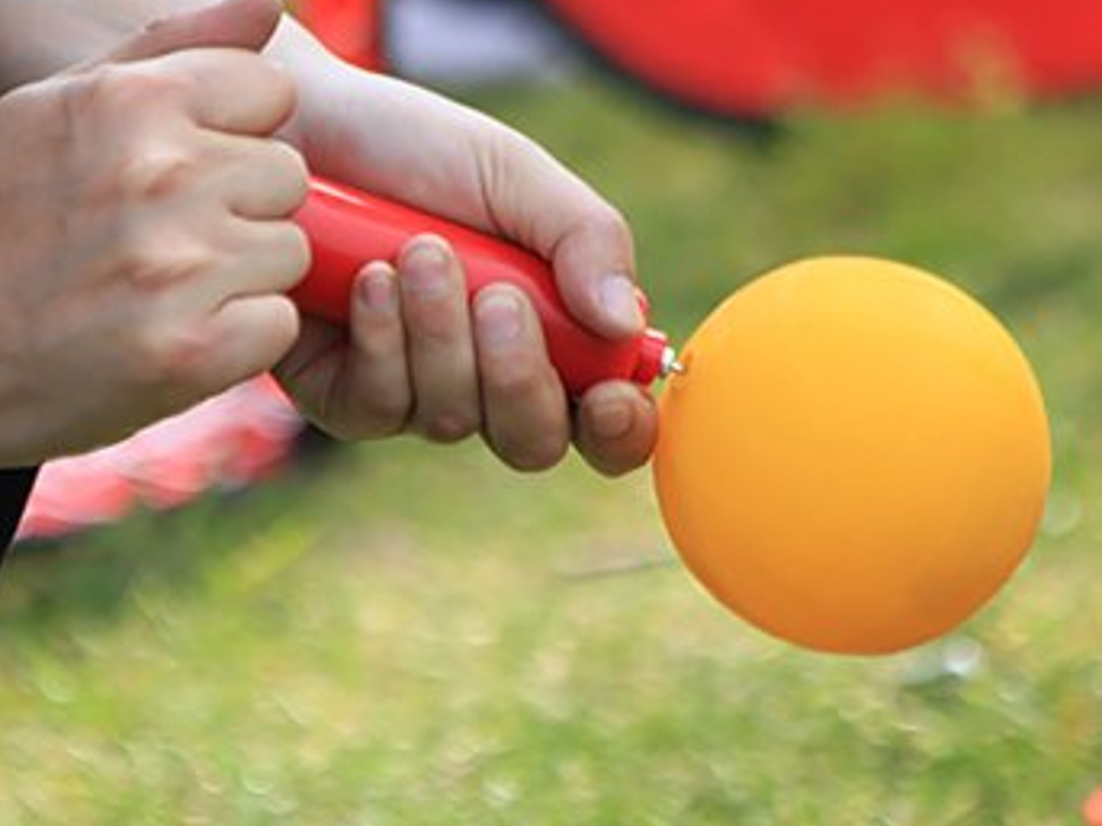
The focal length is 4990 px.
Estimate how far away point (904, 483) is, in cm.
128.9
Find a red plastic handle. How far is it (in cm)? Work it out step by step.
Location: (483, 261)
Edges: (297, 216), (663, 364)
Apparent span = √((663 − 297)² + (364 − 216)²) = 395 px
Physical span ≈ 10.0 cm
Distance from the camera = focal length × physical span ÷ apparent span = 4990 × 10.0 ÷ 395 = 126.3 cm
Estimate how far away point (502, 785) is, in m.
1.731
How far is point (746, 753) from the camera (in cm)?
174.7
